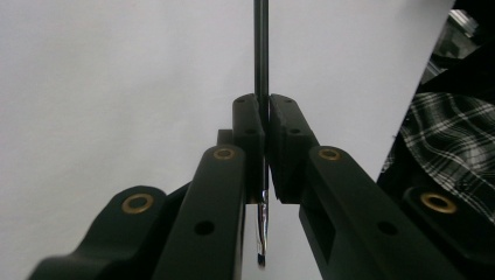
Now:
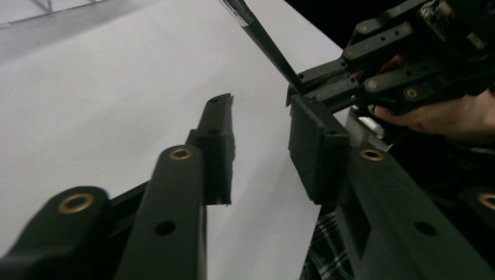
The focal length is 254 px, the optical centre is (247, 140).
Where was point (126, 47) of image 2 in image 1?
out of view
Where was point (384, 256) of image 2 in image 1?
on the gripper
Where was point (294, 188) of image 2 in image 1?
[396, 56]
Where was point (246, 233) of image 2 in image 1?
[351, 92]
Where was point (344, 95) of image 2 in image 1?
moved
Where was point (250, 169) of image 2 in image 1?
[354, 34]
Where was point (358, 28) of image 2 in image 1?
moved
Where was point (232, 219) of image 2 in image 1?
[339, 79]
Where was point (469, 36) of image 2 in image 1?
out of view
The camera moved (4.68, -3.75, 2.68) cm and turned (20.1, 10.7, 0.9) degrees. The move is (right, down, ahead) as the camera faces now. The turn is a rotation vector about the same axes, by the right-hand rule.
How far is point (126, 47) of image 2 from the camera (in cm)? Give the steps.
Same point in image 1: out of view, so can't triangulate
Depth ≈ 23.4 cm
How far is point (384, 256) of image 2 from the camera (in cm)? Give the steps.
Same point in image 1: it moves with the camera, so can't triangulate
Depth ≈ 5.7 cm
